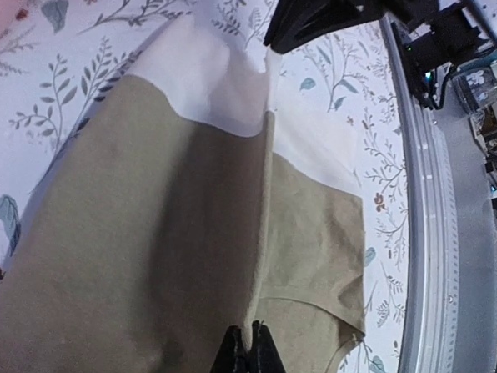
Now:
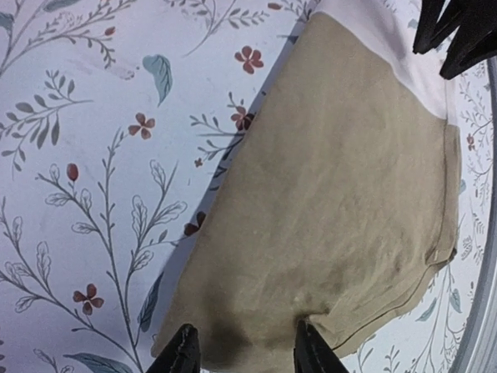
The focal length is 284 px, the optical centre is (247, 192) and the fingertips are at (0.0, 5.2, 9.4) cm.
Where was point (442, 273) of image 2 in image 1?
[355, 350]
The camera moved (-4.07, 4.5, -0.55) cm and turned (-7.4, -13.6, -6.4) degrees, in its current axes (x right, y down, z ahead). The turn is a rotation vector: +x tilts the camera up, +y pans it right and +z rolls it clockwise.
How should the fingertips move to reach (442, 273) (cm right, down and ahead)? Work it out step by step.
Match in image 1: (355, 350)
Lens distortion: too large to triangulate
Estimated depth ≈ 18.3 cm
Right of the camera ≈ 15.5 cm
Down from the camera ≈ 6.4 cm
From the fingertips = (right, down, depth) - fingertips = (15.5, 6.4, 18.3) - (0.0, 5.2, 9.4) = (15.5, 1.2, 8.9) cm
Is that point where the fingertips would close? no
